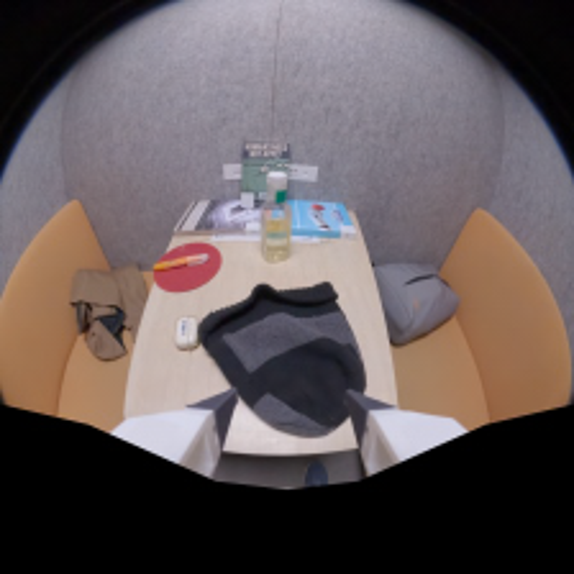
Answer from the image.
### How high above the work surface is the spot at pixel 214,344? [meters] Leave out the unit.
0.041

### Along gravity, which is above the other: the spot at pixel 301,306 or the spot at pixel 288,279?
spot at pixel 301,306

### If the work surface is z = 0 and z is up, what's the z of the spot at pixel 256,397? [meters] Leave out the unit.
0.034

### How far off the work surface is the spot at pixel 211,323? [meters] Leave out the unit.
0.046

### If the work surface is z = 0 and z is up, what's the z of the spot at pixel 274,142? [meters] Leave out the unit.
0.227

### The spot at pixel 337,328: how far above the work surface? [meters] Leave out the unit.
0.024

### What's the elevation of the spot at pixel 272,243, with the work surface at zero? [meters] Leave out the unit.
0.055

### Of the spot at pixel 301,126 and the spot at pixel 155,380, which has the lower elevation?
spot at pixel 155,380

